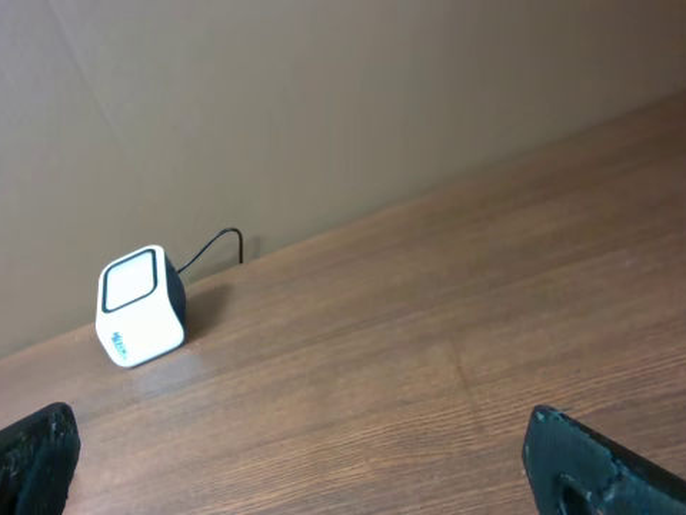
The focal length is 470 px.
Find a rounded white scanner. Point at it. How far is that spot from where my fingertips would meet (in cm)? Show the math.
Where the fingertips would meet: pixel (300, 426), depth ≈ 9.5 cm
Rounded white scanner: pixel (142, 292), depth ≈ 52.0 cm
Forward = object depth - fingertip depth = 52.0 - 9.5 = 42.5 cm
Right of the fingertips ≈ -17.9 cm
Down from the fingertips ≈ 0.6 cm
Distance = √(forward² + right² + down²) = √(42.5² + (-17.9)² + 0.6²) = 46.1 cm
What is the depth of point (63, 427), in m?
0.09
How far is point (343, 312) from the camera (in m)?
0.45
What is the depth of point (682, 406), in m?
0.25
